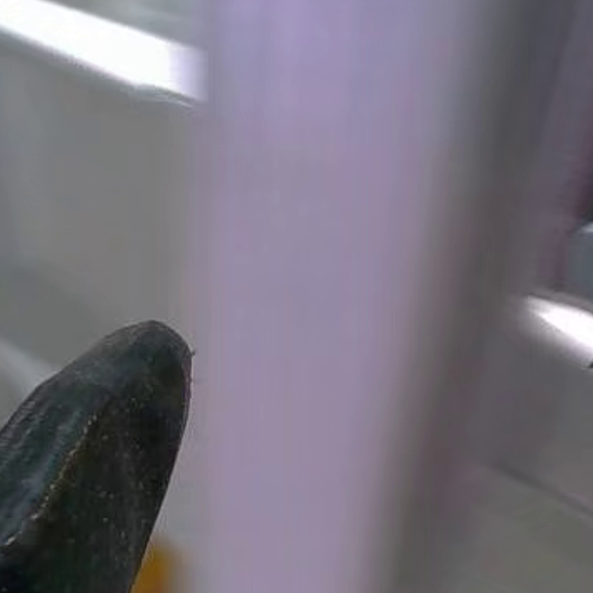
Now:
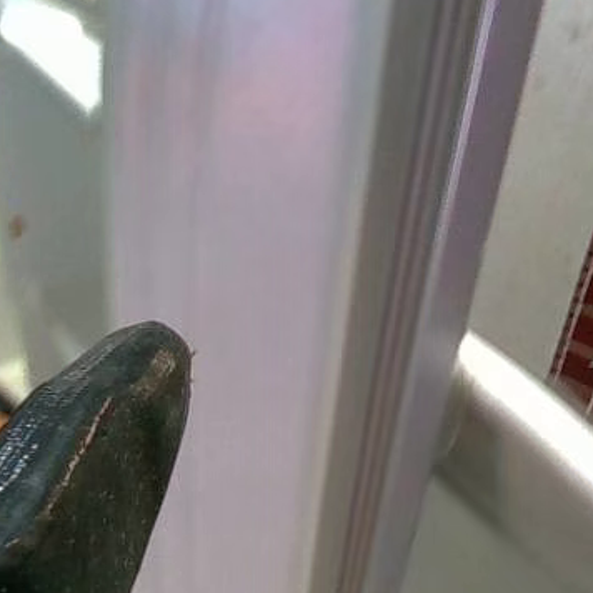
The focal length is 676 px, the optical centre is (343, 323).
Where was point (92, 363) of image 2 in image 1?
on the gripper
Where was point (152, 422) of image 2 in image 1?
on the gripper
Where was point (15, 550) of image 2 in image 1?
on the gripper
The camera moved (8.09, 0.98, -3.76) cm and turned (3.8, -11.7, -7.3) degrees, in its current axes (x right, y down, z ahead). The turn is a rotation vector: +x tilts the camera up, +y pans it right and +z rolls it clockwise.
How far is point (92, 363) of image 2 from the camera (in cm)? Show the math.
In image 1: it moves with the camera, so can't triangulate
Depth by eye ≈ 8.1 cm
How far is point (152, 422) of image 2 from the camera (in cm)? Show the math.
In image 1: it moves with the camera, so can't triangulate
Depth by eye ≈ 8.1 cm
